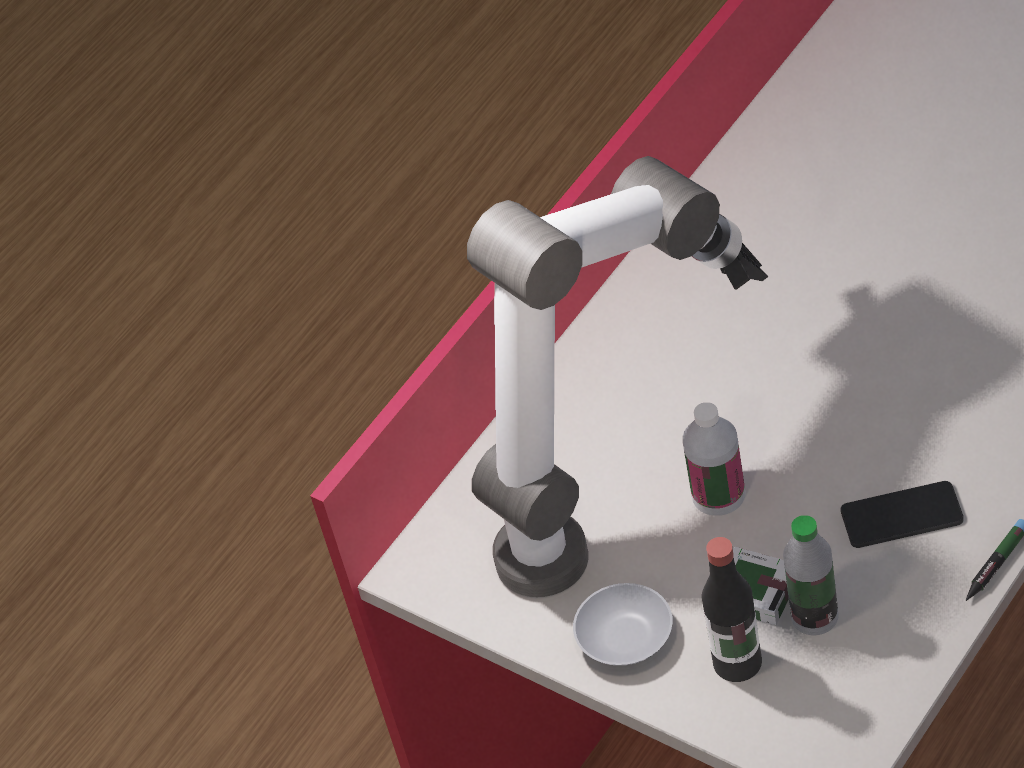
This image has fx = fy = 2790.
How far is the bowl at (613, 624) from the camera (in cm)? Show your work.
Physical size ≈ 12.1 cm
Endpoints: (573, 624), (671, 624)
Apparent size = 671 − 573 = 98 px
Distance = focal length × physical size ÷ apparent size = 2790 × 12.1 ÷ 98 = 344.5 cm
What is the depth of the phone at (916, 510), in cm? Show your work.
Physical size ≈ 14.4 cm
Endpoints: (845, 527), (957, 501)
Apparent size = √((957 − 845)² + (527 − 501)²) = 115 px
Distance = focal length × physical size ÷ apparent size = 2790 × 14.4 ÷ 115 = 349.4 cm
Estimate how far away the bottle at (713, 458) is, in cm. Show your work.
Physical size ≈ 6.6 cm
Endpoints: (686, 462), (739, 455)
Apparent size = √((739 − 686)² + (462 − 455)²) = 53 px
Distance = focal length × physical size ÷ apparent size = 2790 × 6.6 ÷ 53 = 347.4 cm
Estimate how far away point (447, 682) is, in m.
3.87
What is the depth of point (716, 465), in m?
3.47
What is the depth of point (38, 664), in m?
4.65
